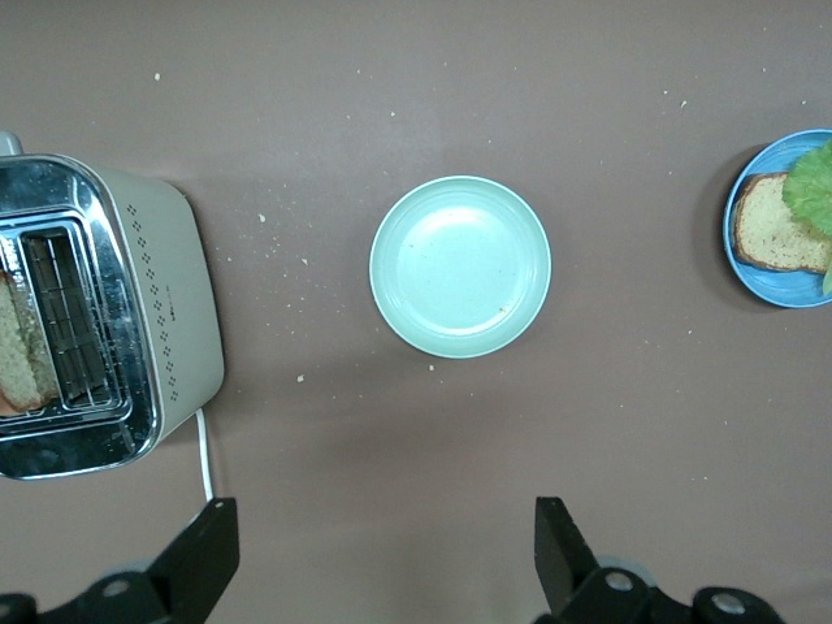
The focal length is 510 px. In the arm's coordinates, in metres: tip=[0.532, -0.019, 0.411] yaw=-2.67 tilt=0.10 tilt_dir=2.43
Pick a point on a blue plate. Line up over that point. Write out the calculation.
Blue plate: pixel (460, 259)
Spot straight below the gripper: (397, 308)
Gap right in the image ≈ 0.073 m
Gap up in the image ≈ 0.053 m
Image right, in the arm's axes = (cos(yaw), sin(yaw)) = (cos(-2.67), sin(-2.67)) = (-0.891, -0.454)
Image up, in the arm's axes = (-sin(yaw), cos(yaw)) = (0.454, -0.891)
Move = gap right × image right + gap up × image up = 0.073 × (-0.891, -0.454) + 0.053 × (0.454, -0.891) = (-0.041, -0.080) m
Goal = tip + move = (0.532, -0.019) + (-0.041, -0.080) = (0.491, -0.099) m
Length of the move = √((-0.041)² + (-0.080)²) = 0.090 m
Lined up before the move (within 0.02 m)? 0.090 ≥ 0.02, so no
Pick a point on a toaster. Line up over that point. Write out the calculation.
Toaster: pixel (102, 256)
Spot straight below the gripper: (397, 308)
Gap right in the image ≈ -0.218 m
Gap up in the image ≈ 0.072 m
Image right, in the arm's axes = (cos(yaw), sin(yaw)) = (cos(-2.67), sin(-2.67)) = (-0.891, -0.454)
Image up, in the arm's axes = (-sin(yaw), cos(yaw)) = (0.454, -0.891)
Move = gap right × image right + gap up × image up = -0.218 × (-0.891, -0.454) + 0.072 × (0.454, -0.891) = (0.227, 0.035) m
Goal = tip + move = (0.532, -0.019) + (0.227, 0.035) = (0.759, 0.016) m
Length of the move = √(0.227² + 0.035²) = 0.230 m
Lined up before the move (within 0.02 m)? 0.230 ≥ 0.02, so no
